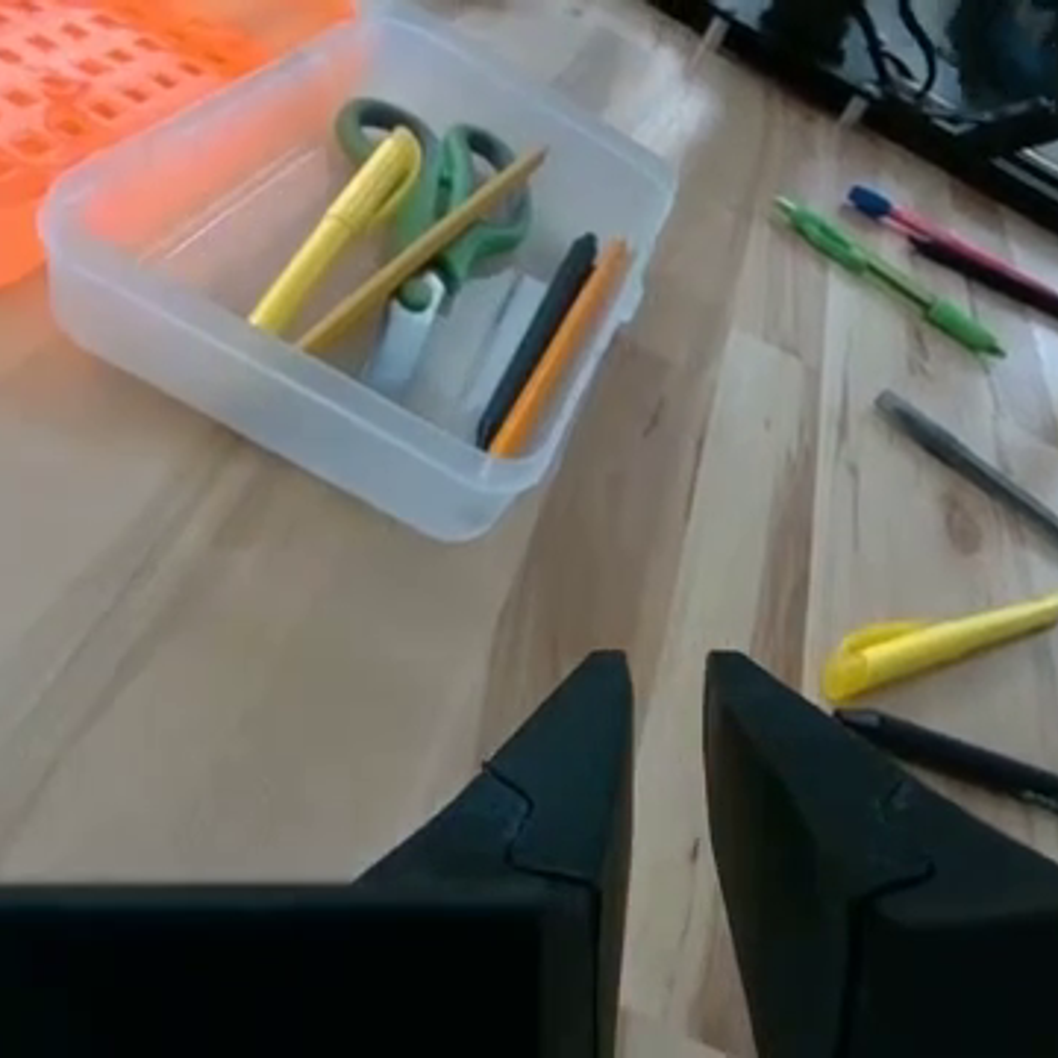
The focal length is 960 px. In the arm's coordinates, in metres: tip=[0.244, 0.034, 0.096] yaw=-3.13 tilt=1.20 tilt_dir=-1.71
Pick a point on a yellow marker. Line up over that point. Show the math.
Yellow marker: at (327, 239)
Spot straight below the gripper: (436, 1021)
Offset right in the image ≈ -0.069 m
Offset up in the image ≈ 0.202 m
Image right, in the arm's axes = (cos(yaw), sin(yaw)) = (cos(-3.13), sin(-3.13)) = (-1.000, -0.012)
Image up, in the arm's axes = (-sin(yaw), cos(yaw)) = (0.012, -1.000)
Move = offset right · image right + offset up · image up = -0.069 · (-1.000, -0.012) + 0.202 · (0.012, -1.000) = (0.071, -0.201) m
Goal = tip + move = (0.244, 0.034) + (0.071, -0.201) = (0.315, -0.167) m
Distance to move = √(0.071² + (-0.201)²) = 0.213 m
Already lined up (within 0.02 m)? 0.213 ≥ 0.02, so no
